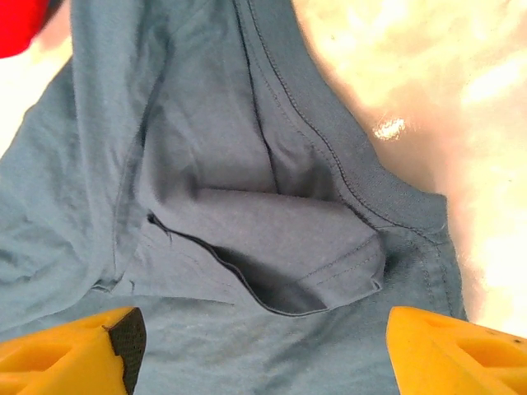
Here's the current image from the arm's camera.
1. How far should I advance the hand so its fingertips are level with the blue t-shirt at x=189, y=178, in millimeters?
It's 105 millimeters.
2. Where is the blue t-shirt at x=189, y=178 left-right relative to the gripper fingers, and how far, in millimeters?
Just about 43 millimeters to the left.
